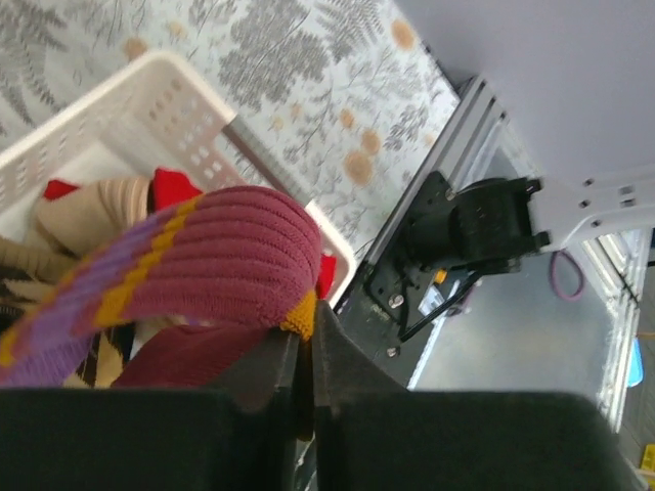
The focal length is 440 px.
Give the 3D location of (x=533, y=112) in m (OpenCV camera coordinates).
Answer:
(0.312, -0.203, 0.675)

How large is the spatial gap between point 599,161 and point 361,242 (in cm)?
45.3

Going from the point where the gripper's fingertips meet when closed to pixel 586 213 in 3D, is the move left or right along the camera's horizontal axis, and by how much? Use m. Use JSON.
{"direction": "right", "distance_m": 0.219}

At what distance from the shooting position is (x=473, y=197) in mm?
410

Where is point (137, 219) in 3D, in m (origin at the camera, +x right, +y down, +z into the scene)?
(-0.113, -0.016, 0.257)

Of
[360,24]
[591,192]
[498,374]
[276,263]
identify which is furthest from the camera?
[498,374]

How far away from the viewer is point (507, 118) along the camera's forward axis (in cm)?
69.5

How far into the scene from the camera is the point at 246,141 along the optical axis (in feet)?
0.996

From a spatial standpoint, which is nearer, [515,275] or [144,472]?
[144,472]

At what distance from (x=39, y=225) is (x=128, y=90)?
104 mm

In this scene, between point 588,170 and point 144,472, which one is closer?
point 144,472

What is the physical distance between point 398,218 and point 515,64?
324 millimetres

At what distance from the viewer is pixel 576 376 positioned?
2.299ft

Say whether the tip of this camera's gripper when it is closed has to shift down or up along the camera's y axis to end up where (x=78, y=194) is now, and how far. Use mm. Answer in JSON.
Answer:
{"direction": "up", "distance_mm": 52}

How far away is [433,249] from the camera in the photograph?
0.467 meters

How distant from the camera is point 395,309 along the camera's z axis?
18.41 inches

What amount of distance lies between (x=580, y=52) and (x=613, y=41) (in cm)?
3.7

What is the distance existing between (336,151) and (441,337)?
0.246 m

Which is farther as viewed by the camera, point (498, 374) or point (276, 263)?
point (498, 374)

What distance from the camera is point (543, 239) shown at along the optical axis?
37.7cm

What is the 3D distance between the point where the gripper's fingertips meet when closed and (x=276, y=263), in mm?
28

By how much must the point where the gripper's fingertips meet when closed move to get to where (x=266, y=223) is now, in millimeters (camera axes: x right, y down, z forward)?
(-13, -27, -11)

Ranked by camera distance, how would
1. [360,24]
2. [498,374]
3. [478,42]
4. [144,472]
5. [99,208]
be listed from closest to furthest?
1. [144,472]
2. [99,208]
3. [360,24]
4. [498,374]
5. [478,42]

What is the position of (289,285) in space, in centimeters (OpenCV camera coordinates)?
(-1.1, 1.1, 12.0)

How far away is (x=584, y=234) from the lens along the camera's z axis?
370 millimetres

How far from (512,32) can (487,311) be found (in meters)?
0.381

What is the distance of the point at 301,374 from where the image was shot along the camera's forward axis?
82 millimetres
